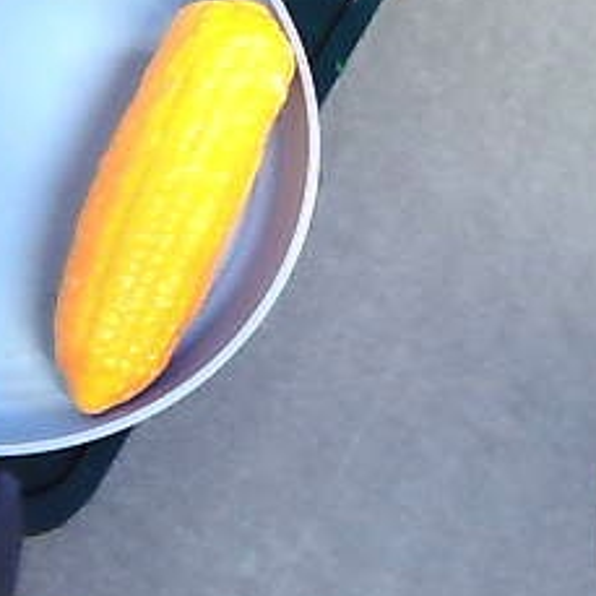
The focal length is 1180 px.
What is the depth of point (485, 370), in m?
0.420
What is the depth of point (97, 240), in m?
0.369
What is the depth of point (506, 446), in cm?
41.6
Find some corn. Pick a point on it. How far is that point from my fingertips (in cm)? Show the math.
Where the fingertips would meet: at (325, 498), depth ≈ 12.3 cm
Corn: at (183, 160), depth ≈ 37.0 cm
Forward = object depth - fingertip depth = 37.0 - 12.3 = 24.7 cm
Right of the fingertips ≈ -4.3 cm
Down from the fingertips ≈ -4.7 cm
Straight-line distance = sqrt(forward^2 + right^2 + down^2) = sqrt(24.7^2 + (-4.3)^2 + (-4.7)^2) = 25.5 cm
